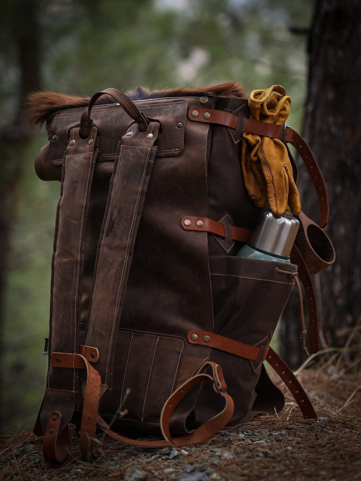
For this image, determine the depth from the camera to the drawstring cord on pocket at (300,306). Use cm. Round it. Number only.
93
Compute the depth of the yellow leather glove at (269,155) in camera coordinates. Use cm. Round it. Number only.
90
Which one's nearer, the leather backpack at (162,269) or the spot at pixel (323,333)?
leather backpack at (162,269)
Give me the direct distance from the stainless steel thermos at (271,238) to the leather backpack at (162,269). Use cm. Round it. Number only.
18
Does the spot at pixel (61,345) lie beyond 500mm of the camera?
yep
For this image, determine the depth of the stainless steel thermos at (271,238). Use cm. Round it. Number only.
91
